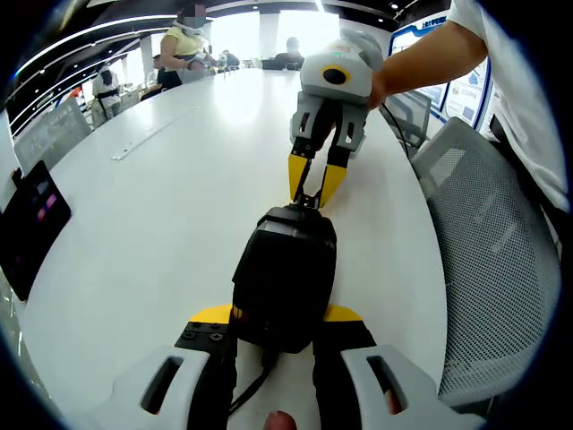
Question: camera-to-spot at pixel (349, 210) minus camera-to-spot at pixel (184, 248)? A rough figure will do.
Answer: 49 millimetres

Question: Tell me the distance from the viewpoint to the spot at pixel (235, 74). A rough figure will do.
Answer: 1135 millimetres

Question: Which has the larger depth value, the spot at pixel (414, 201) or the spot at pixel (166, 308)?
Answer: the spot at pixel (414, 201)

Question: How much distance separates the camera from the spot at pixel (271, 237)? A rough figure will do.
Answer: 80 millimetres

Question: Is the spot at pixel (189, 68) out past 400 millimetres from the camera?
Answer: yes

